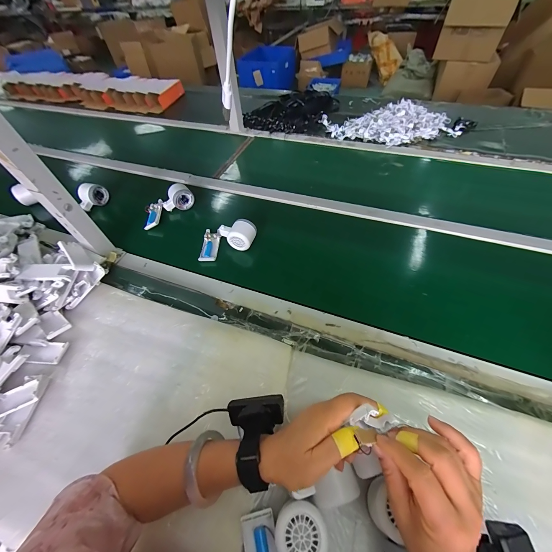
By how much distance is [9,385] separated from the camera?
0.413 m

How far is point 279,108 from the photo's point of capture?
1036 mm

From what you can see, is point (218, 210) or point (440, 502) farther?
point (218, 210)

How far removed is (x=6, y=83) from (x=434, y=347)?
2433 millimetres

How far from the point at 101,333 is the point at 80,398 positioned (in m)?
0.113

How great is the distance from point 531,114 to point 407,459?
51.50 inches

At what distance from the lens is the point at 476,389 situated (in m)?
0.383

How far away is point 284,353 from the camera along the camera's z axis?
43.2cm

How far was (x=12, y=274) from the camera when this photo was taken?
479 mm

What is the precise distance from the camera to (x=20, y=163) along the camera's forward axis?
0.409 m

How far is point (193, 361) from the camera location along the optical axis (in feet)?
1.418

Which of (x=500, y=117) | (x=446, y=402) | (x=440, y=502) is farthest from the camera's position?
(x=500, y=117)

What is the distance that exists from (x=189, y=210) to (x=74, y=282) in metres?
0.337

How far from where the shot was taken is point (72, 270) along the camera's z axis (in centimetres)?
50.7

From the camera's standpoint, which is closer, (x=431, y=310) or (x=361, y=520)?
(x=361, y=520)

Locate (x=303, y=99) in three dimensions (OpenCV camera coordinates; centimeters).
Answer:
(11.7, -74.4, 104.9)

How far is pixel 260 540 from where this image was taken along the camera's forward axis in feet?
0.962

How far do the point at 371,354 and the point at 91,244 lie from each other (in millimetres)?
638

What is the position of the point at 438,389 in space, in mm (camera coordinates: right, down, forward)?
(254, 178, 390)

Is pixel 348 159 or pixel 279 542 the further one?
pixel 348 159

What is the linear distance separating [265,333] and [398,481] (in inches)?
10.98

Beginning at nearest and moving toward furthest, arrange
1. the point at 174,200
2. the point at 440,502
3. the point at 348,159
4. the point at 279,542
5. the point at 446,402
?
1. the point at 440,502
2. the point at 279,542
3. the point at 446,402
4. the point at 174,200
5. the point at 348,159

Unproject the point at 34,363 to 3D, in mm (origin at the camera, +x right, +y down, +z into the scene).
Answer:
(-426, 153, 439)
